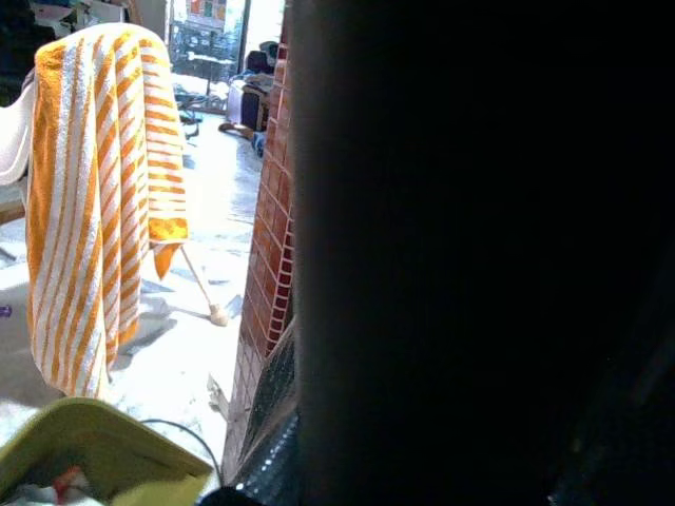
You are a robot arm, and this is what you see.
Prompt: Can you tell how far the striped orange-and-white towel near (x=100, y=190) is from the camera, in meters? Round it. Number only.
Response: 0.87

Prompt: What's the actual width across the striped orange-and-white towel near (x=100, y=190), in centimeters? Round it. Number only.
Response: 35

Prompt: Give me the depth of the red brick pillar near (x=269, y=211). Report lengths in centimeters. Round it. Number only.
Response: 60

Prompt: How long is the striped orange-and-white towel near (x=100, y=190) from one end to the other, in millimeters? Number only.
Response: 785

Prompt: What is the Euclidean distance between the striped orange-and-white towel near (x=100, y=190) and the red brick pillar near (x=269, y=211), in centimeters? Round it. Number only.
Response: 48

